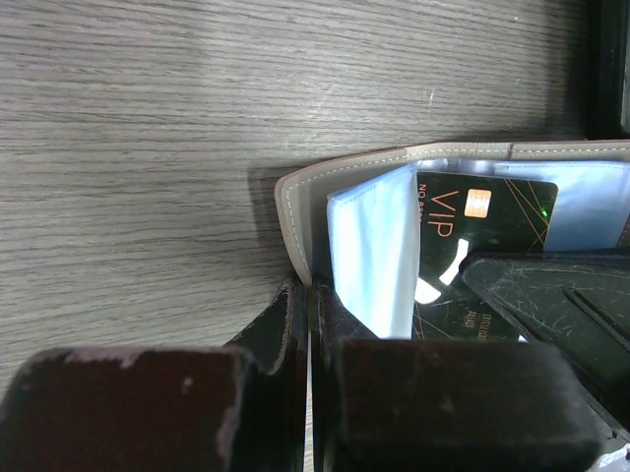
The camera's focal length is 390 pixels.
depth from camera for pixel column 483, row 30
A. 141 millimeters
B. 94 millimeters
A

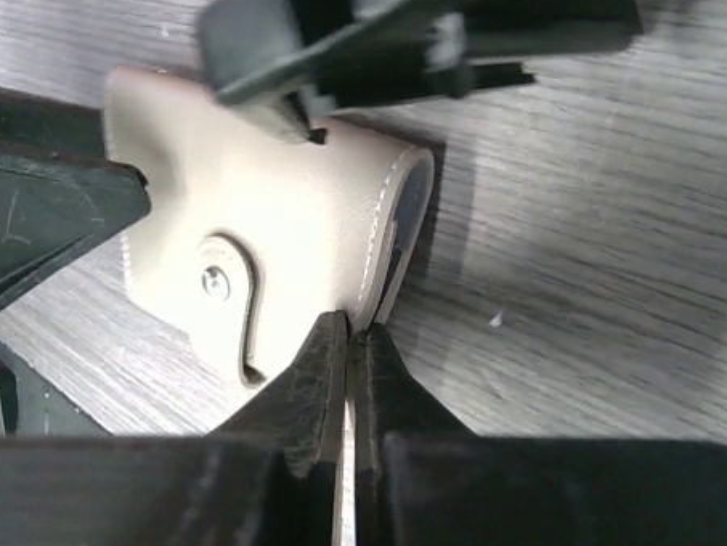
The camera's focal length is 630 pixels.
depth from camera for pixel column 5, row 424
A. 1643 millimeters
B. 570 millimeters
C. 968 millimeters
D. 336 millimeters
D

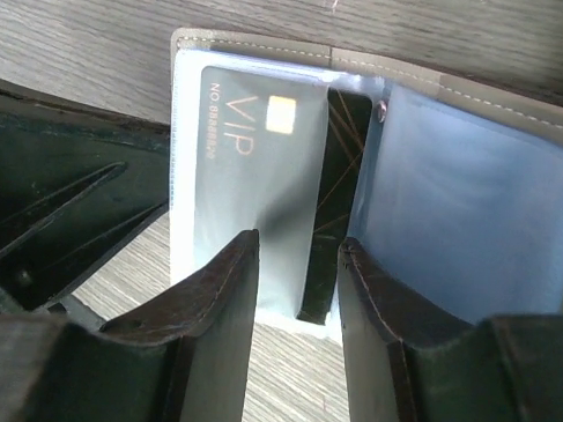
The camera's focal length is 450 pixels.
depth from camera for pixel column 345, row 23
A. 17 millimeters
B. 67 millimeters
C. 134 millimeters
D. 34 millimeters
C

